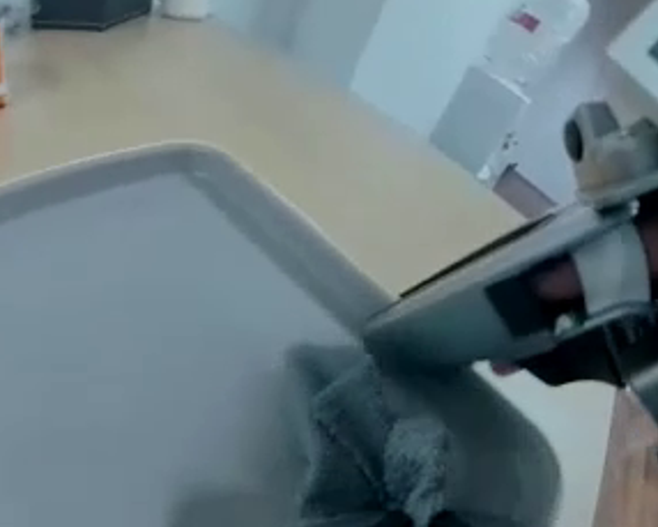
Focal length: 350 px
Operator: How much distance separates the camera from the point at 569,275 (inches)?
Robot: 3.4 inches
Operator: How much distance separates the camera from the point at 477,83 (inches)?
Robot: 52.3 inches
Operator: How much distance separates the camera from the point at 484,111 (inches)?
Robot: 53.5 inches
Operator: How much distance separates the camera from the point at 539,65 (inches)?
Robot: 47.6 inches
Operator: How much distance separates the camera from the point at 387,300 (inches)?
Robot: 6.0 inches
